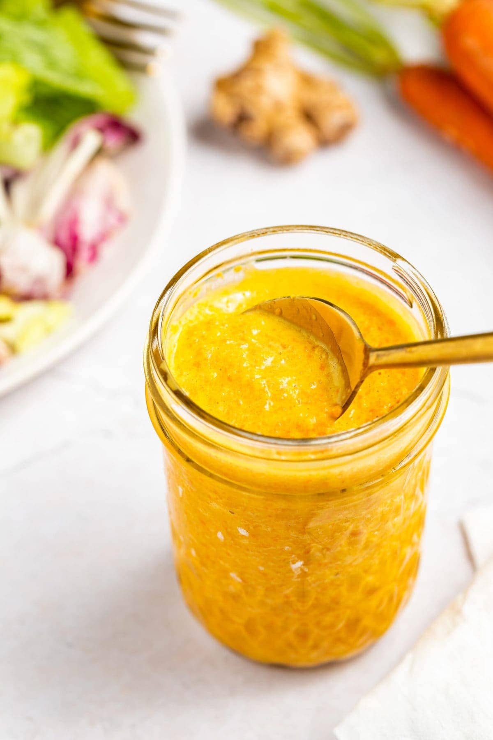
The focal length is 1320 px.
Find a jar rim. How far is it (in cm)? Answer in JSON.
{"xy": [293, 444], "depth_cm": 29.0}
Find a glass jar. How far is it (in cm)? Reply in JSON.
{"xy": [293, 495], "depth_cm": 30.2}
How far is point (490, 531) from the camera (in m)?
0.379
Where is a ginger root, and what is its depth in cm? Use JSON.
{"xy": [282, 103], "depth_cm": 51.9}
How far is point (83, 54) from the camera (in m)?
0.498
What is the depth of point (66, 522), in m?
0.393
